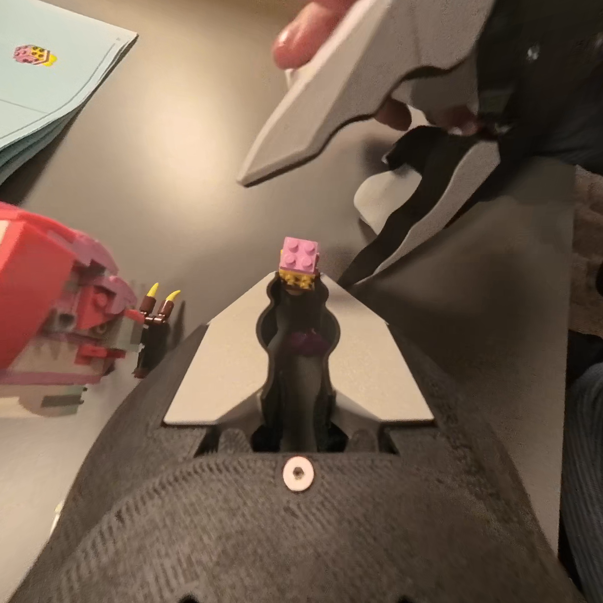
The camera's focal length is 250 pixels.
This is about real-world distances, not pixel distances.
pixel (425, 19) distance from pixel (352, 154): 118 millimetres
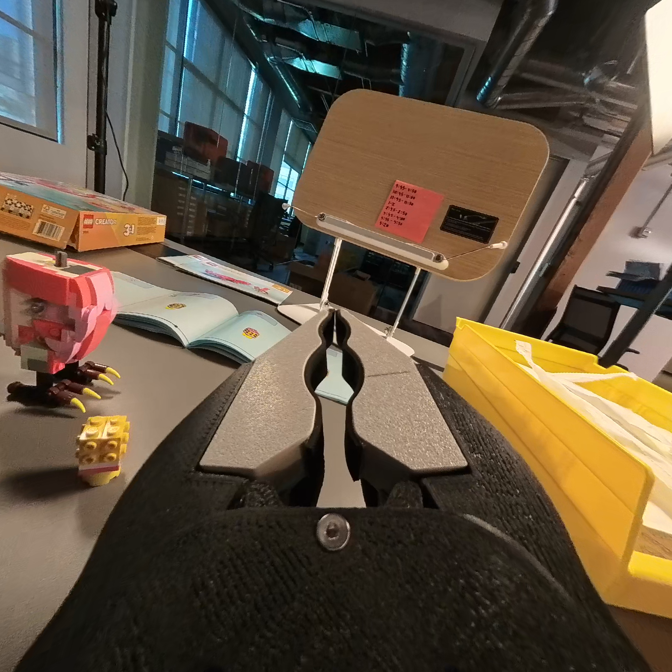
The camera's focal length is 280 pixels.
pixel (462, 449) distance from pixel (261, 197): 4524 millimetres
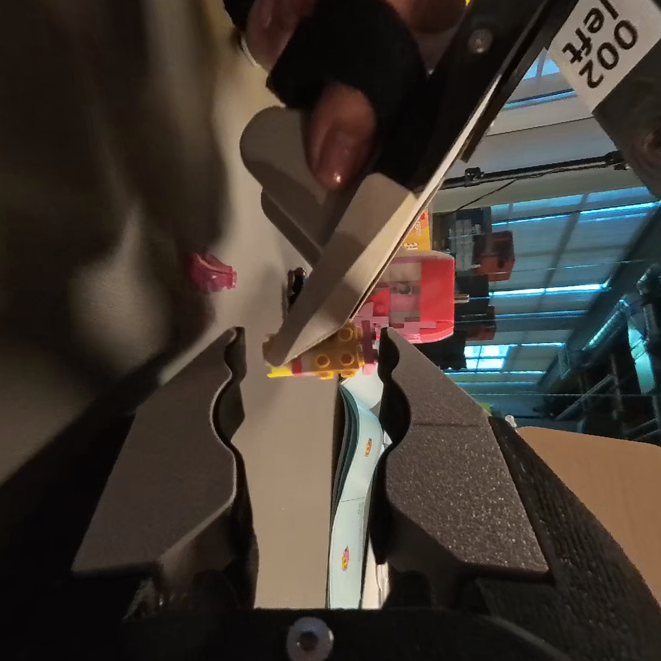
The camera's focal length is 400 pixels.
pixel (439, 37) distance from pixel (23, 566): 167 millimetres
